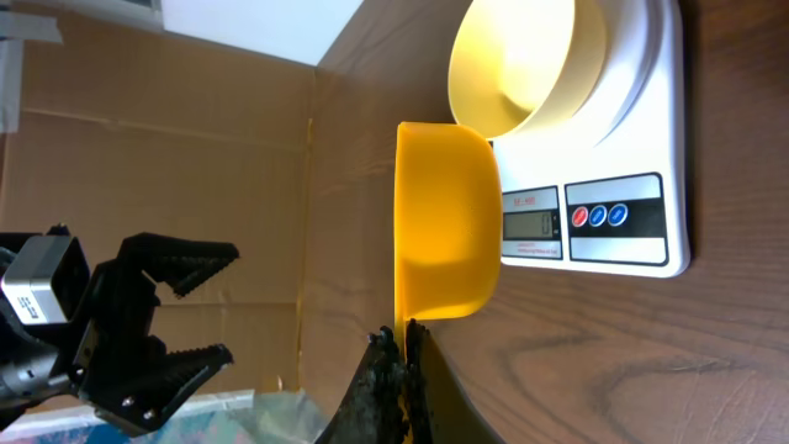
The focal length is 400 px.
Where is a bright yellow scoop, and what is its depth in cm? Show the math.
Location: (448, 189)
Endpoints: (448, 125), (448, 317)
Span in the image = 317 - 125 = 192 px
Physical span ≈ 5.3 cm
Distance = focal length * physical span / span in the image = 400 * 5.3 / 192 = 11.0 cm
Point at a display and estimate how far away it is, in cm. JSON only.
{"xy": [527, 226], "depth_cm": 32.2}
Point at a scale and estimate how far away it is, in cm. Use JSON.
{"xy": [589, 172], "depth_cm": 27.0}
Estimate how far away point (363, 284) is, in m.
0.657
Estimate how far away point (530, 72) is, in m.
0.299
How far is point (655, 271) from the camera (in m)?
0.235
